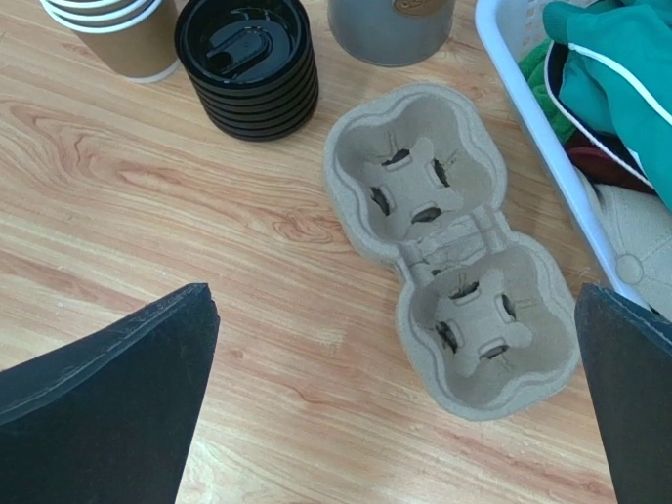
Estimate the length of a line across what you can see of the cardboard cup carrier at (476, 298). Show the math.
True size: about 21.2 cm
Opposite edges: (377, 99), (530, 406)
Size in pixels = sqrt((530 - 377)^2 + (406 - 99)^2) = 343 px
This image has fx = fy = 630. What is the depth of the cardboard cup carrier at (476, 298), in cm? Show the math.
Distance from the camera = focal length * true size / size in pixels = 630 * 21.2 / 343 = 38.9 cm
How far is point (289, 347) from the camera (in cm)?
45.0
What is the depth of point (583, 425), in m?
0.443
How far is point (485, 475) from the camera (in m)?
0.430
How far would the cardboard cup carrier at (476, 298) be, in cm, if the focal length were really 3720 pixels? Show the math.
Distance from the camera = focal length * true size / size in pixels = 3720 * 21.2 / 343 = 229.9 cm
